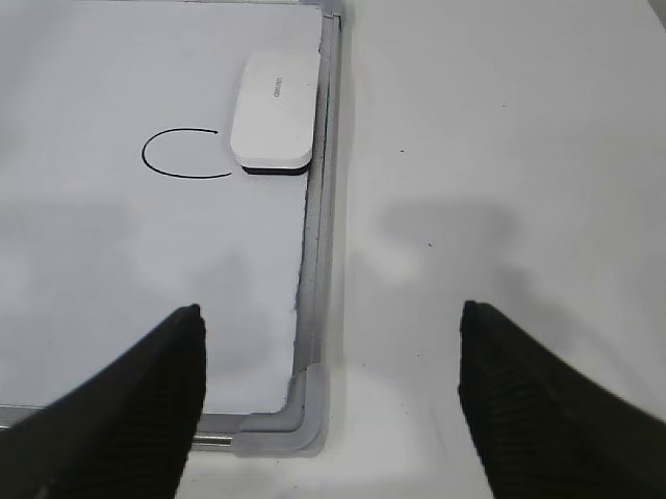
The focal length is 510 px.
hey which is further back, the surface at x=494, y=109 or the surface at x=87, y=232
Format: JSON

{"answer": "surface at x=494, y=109"}

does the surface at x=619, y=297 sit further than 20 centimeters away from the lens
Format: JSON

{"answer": true}

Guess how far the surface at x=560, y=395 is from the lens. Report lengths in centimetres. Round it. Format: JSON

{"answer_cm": 8}

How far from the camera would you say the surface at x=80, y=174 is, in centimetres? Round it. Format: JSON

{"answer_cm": 39}

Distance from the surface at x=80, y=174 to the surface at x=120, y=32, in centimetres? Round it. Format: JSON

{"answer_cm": 18}

